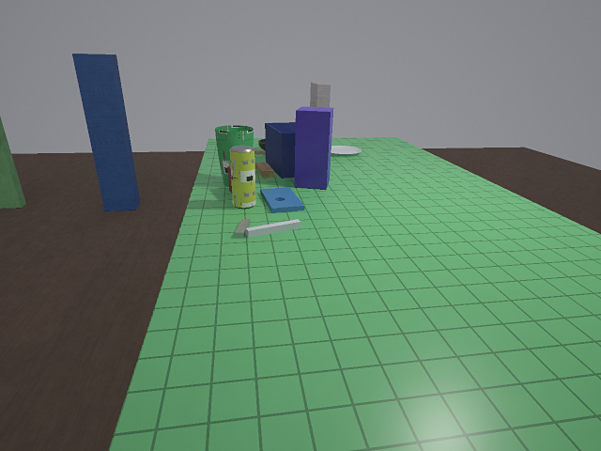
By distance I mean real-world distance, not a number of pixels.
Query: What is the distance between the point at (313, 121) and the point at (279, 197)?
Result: 20.8 cm.
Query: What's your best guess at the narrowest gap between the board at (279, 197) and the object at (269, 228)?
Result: 7.7 cm.
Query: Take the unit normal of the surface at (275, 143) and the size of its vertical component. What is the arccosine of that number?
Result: 90°.
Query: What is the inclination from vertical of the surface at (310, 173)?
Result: 0°.
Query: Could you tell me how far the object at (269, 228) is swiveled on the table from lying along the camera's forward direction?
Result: 63°.
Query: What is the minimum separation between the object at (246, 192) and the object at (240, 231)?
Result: 8.0 cm.
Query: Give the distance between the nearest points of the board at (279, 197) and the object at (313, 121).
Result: 3.6 cm.
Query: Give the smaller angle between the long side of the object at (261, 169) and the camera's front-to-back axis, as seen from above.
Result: 18°.
